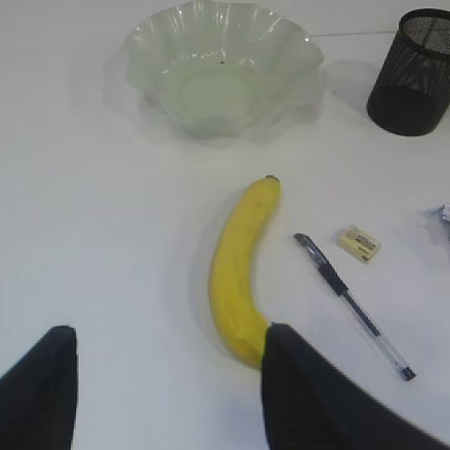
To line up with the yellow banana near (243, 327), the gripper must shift right.
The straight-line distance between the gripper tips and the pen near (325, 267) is 35.4 cm.
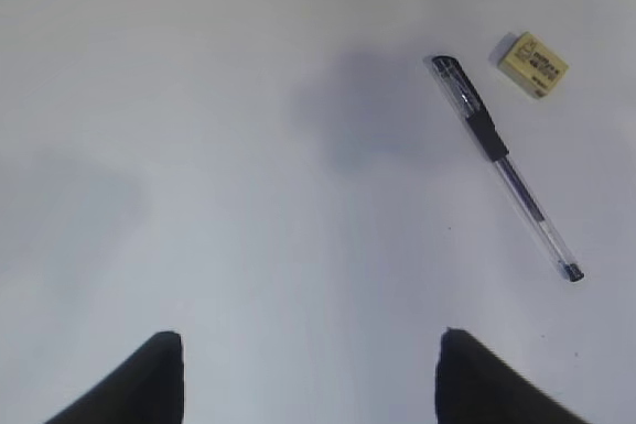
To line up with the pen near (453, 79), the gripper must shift right.
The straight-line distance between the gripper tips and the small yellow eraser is 25.6 cm.
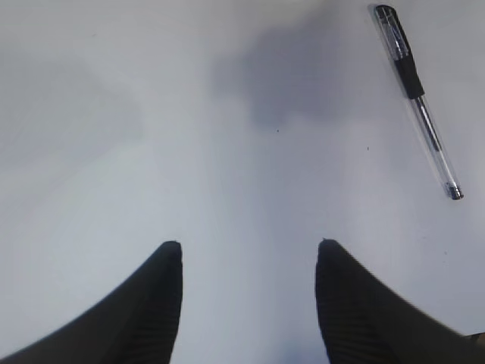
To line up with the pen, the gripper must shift right.
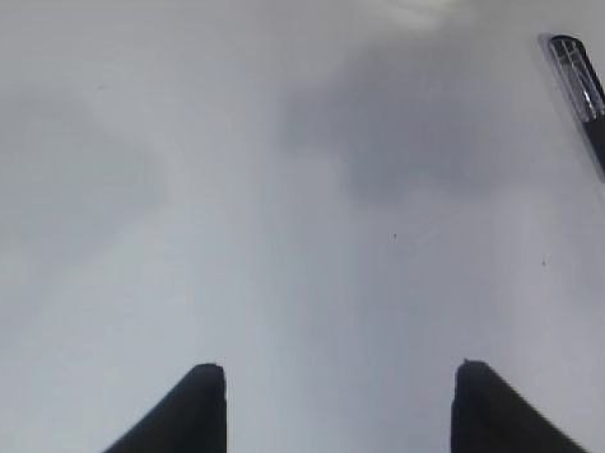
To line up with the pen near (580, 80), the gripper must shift right.
